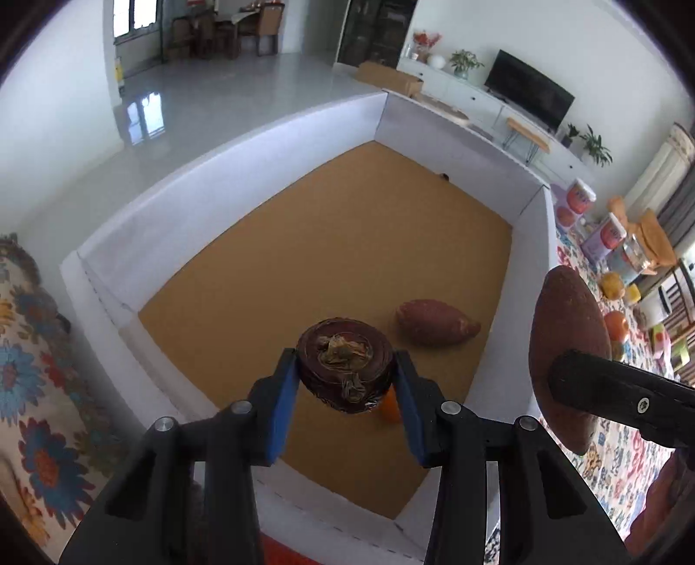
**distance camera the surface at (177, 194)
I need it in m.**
0.175 meters

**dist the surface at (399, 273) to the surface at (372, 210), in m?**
0.092 meters

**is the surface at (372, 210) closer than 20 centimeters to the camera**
no

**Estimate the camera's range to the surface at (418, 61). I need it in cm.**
201.1 centimeters

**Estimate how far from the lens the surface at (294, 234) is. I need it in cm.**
27.2 centimeters

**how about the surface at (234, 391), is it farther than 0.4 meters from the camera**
no

